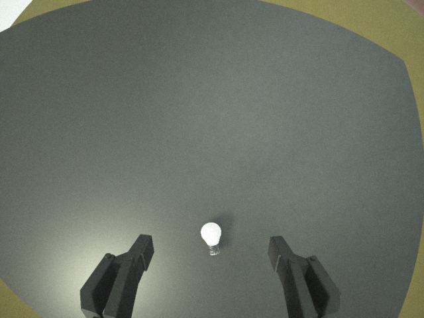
Query: What's the front-to-back distance from the bulb located at <212, 237> to point <56, 64>, relative to the camera in cm? No need to be exact. Say it as you would aloud.
Result: Ten centimetres.
Query: Estimate how far the bulb located at <212, 237> lies from point <112, 92> in the physical scene. [cm] No need to be exact. Say it as you would aloud.
Result: Twenty-six centimetres.
Query: Which has the larger depth value, point <146, 11> or point <375, 259>?
Result: Point <146, 11>.
